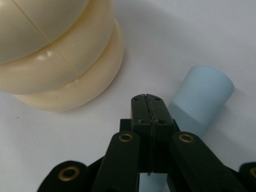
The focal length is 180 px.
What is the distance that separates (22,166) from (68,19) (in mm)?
118

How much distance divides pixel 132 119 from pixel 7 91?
0.079 meters

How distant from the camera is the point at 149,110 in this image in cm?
8.5

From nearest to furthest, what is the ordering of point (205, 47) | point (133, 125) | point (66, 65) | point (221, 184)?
1. point (221, 184)
2. point (133, 125)
3. point (66, 65)
4. point (205, 47)

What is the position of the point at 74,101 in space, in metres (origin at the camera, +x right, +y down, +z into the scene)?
(-0.038, 0.004, 0.127)

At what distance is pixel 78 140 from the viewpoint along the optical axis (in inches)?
5.34

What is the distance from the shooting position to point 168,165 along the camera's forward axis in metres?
0.075

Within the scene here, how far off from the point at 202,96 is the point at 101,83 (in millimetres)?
68

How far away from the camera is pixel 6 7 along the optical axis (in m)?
0.063

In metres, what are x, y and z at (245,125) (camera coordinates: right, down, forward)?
(0.078, 0.020, 0.118)

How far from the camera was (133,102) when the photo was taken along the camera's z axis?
92 mm

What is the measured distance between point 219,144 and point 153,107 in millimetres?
63

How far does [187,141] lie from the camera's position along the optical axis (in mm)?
68

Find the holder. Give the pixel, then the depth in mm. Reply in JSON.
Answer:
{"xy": [36, 50], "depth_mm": 82}

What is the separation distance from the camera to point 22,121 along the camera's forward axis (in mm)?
152

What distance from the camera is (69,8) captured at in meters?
0.076

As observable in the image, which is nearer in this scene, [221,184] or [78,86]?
[221,184]

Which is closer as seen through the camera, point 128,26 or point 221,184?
point 221,184
